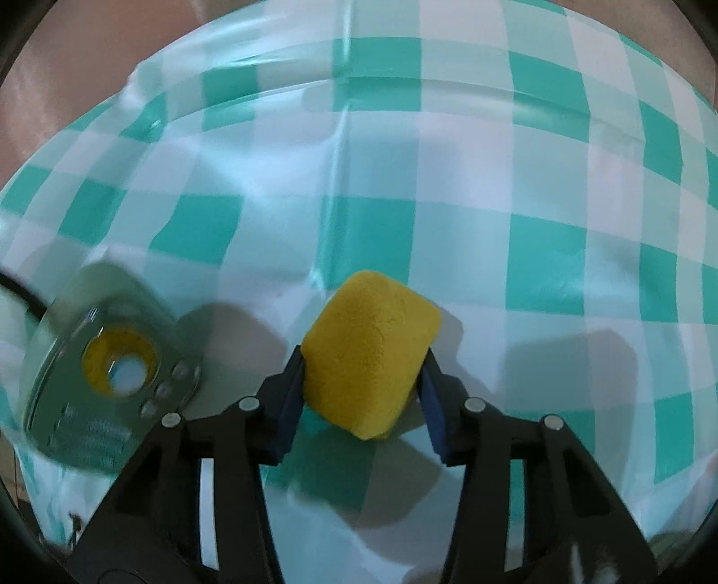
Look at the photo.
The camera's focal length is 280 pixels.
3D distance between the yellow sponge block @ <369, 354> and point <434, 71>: 16.1 centimeters
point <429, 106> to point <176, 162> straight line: 19.2 centimeters
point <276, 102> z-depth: 15.3 centimeters
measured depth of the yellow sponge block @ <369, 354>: 10.3 centimeters
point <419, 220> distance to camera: 15.1 centimeters
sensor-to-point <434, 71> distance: 12.7 centimeters
